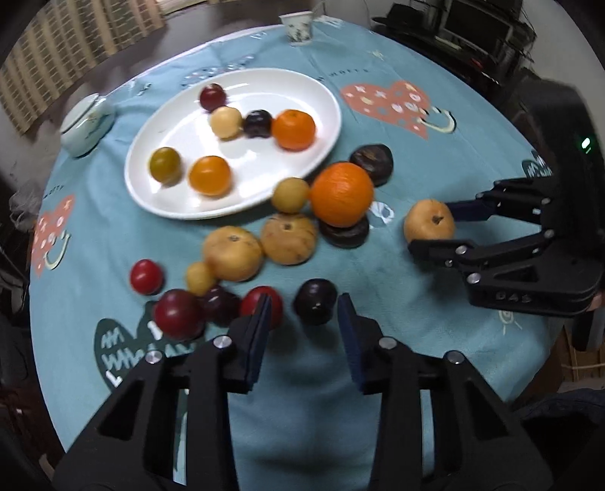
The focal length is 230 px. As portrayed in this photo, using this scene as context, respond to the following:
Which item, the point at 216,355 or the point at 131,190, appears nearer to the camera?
the point at 216,355

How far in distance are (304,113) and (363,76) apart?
198 mm

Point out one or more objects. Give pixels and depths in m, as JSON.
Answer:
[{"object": "dark plum", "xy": [314, 301], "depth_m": 0.149}]

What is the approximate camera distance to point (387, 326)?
0.520ft

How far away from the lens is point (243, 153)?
231mm

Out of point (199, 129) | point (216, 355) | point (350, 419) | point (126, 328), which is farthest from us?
point (199, 129)

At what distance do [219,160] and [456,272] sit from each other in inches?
9.17

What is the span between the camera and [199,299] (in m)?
0.156

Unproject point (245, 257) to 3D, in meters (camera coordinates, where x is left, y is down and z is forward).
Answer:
(0.039, 0.013, 0.157)

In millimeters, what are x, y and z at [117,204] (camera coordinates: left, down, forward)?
(228, -43, 216)

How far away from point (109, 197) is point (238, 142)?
18.7 cm

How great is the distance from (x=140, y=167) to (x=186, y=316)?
0.626ft

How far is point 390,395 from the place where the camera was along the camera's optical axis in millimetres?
51

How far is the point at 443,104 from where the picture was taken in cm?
27.7

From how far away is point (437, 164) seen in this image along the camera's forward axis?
0.227 metres

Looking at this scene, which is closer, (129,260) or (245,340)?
(245,340)

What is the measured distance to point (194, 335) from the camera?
0.485ft

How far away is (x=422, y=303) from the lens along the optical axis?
0.539ft
